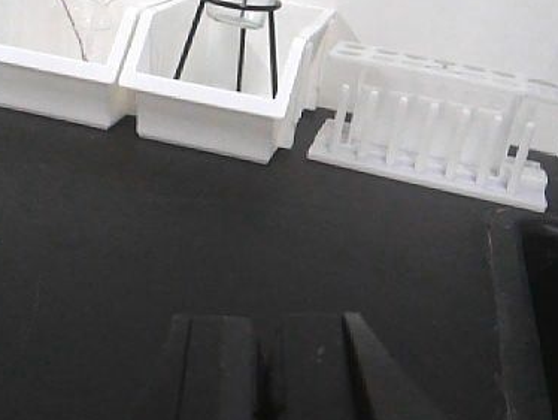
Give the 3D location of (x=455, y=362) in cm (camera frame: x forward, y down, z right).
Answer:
(43.3, 8.7, 10.2)

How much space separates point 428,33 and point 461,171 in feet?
0.634

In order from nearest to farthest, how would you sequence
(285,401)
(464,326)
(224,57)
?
(285,401) < (464,326) < (224,57)

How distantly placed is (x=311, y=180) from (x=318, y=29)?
163mm

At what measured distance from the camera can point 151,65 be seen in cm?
69.0

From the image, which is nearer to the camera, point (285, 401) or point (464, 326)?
point (285, 401)

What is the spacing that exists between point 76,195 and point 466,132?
1.145 feet

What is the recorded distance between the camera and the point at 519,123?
2.204ft

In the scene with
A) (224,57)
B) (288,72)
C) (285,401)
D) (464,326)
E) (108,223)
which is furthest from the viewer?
(224,57)

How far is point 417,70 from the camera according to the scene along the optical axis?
664mm

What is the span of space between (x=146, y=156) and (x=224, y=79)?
0.682ft

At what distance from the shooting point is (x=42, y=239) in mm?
490

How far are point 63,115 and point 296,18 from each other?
277mm

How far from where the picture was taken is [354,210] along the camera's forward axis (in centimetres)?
59.6

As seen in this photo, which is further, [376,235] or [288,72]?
[288,72]

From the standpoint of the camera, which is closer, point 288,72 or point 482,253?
point 482,253

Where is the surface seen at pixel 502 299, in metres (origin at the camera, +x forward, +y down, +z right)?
(0.507, 0.060, 0.150)

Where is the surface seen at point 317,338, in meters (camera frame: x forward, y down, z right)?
(0.108, 0.019, 0.005)

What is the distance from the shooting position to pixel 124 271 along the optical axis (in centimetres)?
46.9

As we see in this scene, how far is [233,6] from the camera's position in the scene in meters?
0.679

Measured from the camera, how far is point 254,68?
80.4 centimetres

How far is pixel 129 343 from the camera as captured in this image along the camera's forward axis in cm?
40.4

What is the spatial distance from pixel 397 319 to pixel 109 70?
351 mm
